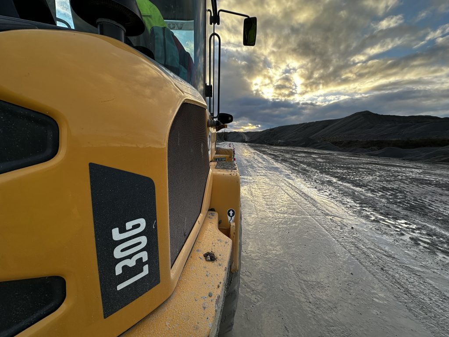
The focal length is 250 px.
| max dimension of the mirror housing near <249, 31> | 0.25 meters |
